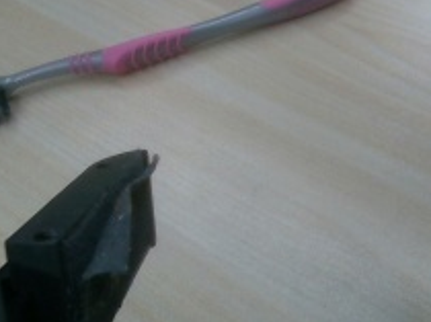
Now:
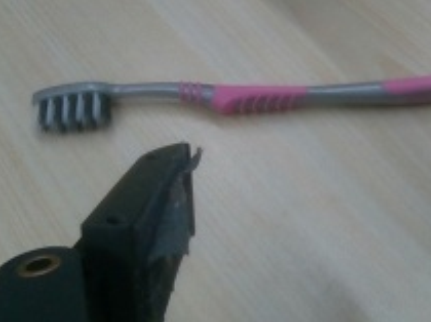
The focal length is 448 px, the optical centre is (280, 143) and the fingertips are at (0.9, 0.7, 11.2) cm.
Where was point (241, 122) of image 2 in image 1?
[140, 77]
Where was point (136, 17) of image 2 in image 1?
[15, 20]
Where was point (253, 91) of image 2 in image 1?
[138, 43]
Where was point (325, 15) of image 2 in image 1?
out of view
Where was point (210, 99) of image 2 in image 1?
[101, 63]
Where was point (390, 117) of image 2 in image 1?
[280, 33]
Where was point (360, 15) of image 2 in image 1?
out of view
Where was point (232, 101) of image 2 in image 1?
[122, 58]
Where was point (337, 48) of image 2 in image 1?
out of view
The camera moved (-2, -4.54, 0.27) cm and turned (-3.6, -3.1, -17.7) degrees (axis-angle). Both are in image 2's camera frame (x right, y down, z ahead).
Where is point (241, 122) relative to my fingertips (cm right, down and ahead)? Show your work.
In image 1: (140, 77)
Lens distortion: small
Without the rotation = (140, 77) rotated by (3.6, 3.1, 17.7) degrees = (195, 14)
Disparity in y = 14 - 122 = -108 px
Pixels from centre = 14 - 143 = -129 px
Depth = (focal length * move down - pixels from centre * move ahead) / disparity = (448 * (-4.54) - (-129) * 0.27) / (-108) = (-2033.92 - (-34.83)) / (-108) = -1999.09 / (-108) = 18.5 cm
Right of the camera = (x - centre x) * depth / focal length = (241 - 280) * 18.5 / 448 = -1.6 cm
Down from the camera = (y - centre y) * depth / focal length = (122 - 143) * 18.5 / 448 = -0.9 cm
Offset = (right, down, depth) - fingertips = (-1.6, -0.9, 18.5) - (0.9, 0.7, 11.2) = (-2.5, -1.6, 7.3) cm
Between the fingers? no
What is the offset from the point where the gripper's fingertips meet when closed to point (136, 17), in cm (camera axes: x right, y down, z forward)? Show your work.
In image 1: (15, 20)
Lens distortion: small
Without the rotation = (15, 20) rotated by (3.6, 3.1, 17.7) degrees = (94, -78)
Disparity in y = -78 - 17 = -95 px
Pixels from centre = -78 - 143 = -221 px
Depth = (focal length * move down - pixels from centre * move ahead) / disparity = (448 * (-4.54) - (-221) * 0.27) / (-95) = (-2033.92 - (-59.67)) / (-95) = -1974.25 / (-95) = 20.8 cm
Right of the camera = (x - centre x) * depth / focal length = (136 - 280) * 20.8 / 448 = -6.7 cm
Down from the camera = (y - centre y) * depth / focal length = (17 - 143) * 20.8 / 448 = -5.9 cm
Offset = (right, down, depth) - fingertips = (-6.7, -5.9, 20.8) - (0.9, 0.7, 11.2) = (-7.6, -6.6, 9.6) cm
Between the fingers? no
